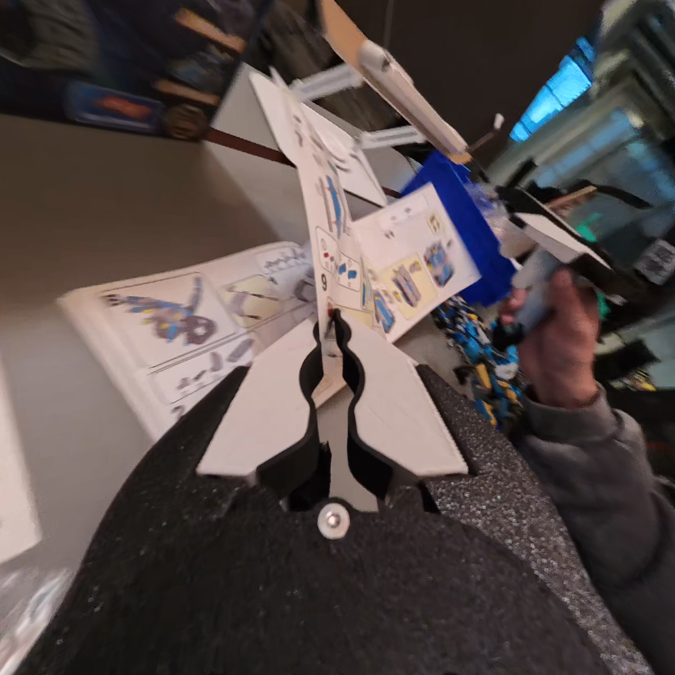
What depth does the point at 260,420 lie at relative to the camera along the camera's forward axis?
75 millimetres

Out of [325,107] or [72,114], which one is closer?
[72,114]

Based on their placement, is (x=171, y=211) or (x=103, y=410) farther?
(x=171, y=211)

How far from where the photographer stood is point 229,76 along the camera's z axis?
0.211m

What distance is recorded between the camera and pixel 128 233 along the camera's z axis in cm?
17.6

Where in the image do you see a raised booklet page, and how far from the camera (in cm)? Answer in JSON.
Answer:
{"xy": [328, 233], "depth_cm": 13.9}

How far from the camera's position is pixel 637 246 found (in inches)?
177.56

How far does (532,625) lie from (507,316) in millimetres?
339

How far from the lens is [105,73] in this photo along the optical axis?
166 mm

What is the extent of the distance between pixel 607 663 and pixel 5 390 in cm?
19.0

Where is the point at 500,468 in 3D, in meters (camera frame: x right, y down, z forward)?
(0.037, 0.030, 0.064)

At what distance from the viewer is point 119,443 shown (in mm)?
131

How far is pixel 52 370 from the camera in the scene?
127mm

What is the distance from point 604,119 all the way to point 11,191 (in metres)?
7.498

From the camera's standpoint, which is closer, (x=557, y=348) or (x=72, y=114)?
(x=72, y=114)

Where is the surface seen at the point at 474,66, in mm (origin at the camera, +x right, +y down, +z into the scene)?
(158, -314, 328)

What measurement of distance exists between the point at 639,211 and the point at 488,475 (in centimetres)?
747.4

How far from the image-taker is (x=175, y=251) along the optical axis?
0.192 m
